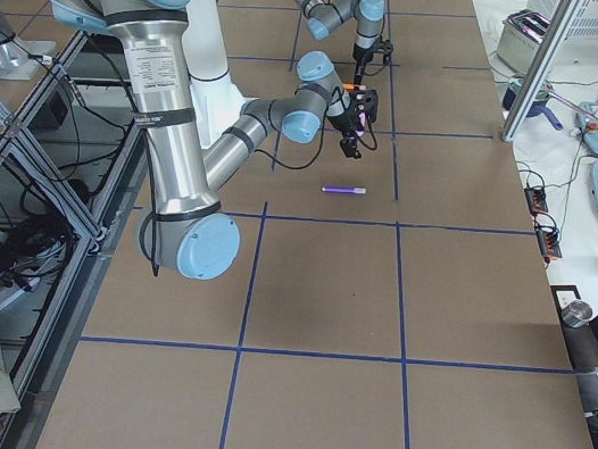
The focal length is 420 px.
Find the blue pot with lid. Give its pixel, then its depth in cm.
(539, 107), 160.5 cm
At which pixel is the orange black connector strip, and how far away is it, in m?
(548, 238), 1.288 m
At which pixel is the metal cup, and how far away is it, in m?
(575, 313), 1.094 m
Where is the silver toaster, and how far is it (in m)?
(521, 34), 1.739 m
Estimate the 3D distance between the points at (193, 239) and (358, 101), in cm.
57.0
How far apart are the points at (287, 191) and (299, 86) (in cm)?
43.1
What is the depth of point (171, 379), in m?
0.98
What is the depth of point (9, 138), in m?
1.54
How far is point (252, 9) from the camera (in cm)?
195.0
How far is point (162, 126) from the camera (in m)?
0.64
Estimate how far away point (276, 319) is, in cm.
106.5
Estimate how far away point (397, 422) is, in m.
0.93
